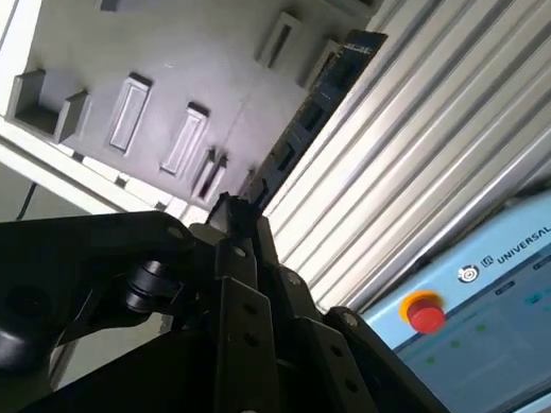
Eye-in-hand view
After a horizontal flip of the picture, which one should I tell a viewer is the leftmost, the red button seen at x=425, y=313 or the ram? -> the red button
Pulled directly away from the camera, would the red button seen at x=425, y=313 lead the way ahead of the ram? -> yes
Looking from the camera, on which side of the ram would you find the red button seen at x=425, y=313, left or right? -> right
